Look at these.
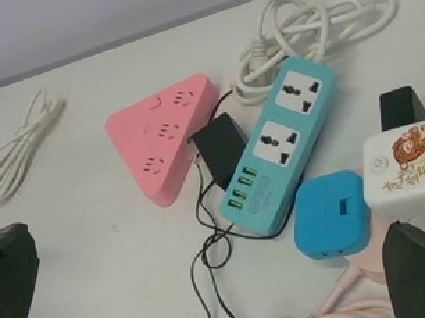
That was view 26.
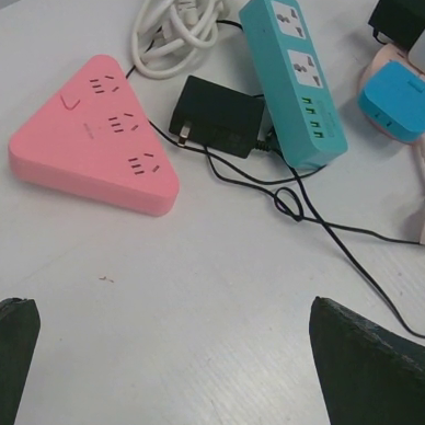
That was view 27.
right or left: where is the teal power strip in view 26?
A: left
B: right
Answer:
B
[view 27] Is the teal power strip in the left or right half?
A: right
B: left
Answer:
A
